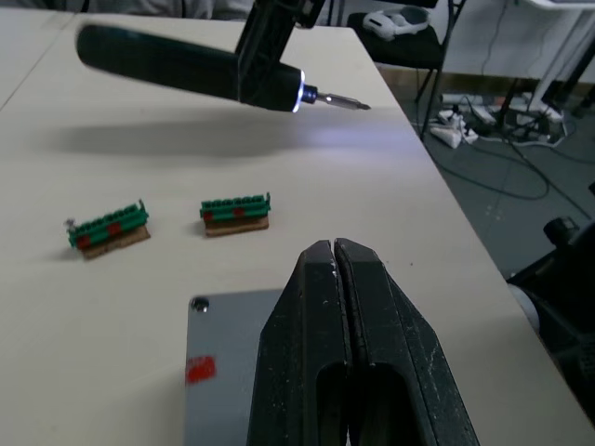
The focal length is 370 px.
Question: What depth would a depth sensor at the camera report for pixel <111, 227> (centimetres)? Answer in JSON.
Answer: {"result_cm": 22.2}

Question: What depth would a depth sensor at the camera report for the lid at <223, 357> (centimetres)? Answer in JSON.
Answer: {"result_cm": 14.7}

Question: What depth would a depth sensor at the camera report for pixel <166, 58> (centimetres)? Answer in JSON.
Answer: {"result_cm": 28.5}

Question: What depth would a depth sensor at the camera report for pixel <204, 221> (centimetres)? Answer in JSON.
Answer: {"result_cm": 25.2}

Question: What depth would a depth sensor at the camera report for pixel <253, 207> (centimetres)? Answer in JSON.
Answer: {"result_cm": 24.3}

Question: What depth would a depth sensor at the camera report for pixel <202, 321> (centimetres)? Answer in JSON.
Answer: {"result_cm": 15.9}

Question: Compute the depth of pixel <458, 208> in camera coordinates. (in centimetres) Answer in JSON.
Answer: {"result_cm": 28.3}

